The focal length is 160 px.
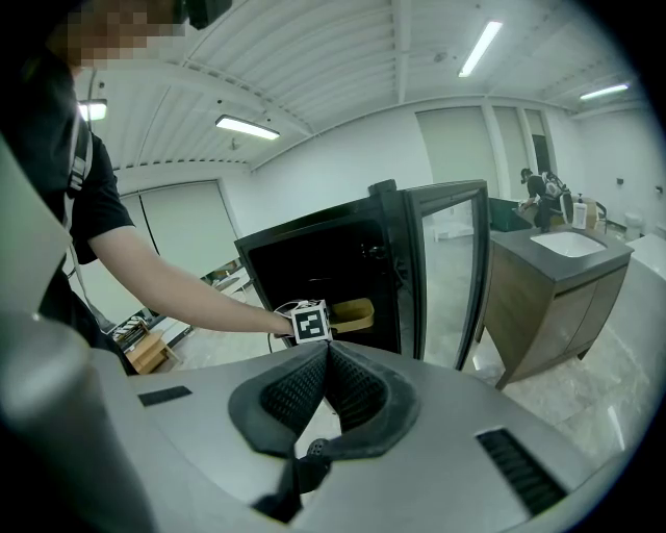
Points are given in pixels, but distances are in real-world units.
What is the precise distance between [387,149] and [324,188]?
1.555 m

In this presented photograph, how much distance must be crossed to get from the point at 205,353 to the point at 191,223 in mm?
2438

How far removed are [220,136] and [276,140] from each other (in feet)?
4.145

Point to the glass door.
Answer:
(447, 261)

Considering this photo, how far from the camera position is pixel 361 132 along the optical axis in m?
2.610

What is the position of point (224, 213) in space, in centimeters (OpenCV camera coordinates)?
(-247.9, -112.8, 309.9)

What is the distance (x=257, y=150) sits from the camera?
117.79 inches

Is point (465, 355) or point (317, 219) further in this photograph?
point (465, 355)

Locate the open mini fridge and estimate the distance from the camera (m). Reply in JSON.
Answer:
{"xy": [313, 261], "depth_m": 0.447}

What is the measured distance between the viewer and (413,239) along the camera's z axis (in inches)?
6.98

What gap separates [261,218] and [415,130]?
160.88 inches

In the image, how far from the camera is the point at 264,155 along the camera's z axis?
325.4 centimetres

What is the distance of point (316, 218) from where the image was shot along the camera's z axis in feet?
0.918

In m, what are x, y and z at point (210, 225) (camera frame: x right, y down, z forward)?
(-2.593, -0.804, 2.810)

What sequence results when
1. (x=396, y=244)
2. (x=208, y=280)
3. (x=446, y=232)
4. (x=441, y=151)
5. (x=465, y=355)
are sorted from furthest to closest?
(x=208, y=280) → (x=441, y=151) → (x=465, y=355) → (x=446, y=232) → (x=396, y=244)

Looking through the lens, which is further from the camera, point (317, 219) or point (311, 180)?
point (311, 180)

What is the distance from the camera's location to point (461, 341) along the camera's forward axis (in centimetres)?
46.7

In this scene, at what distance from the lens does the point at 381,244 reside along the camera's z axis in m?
0.298

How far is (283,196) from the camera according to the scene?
11.853 feet
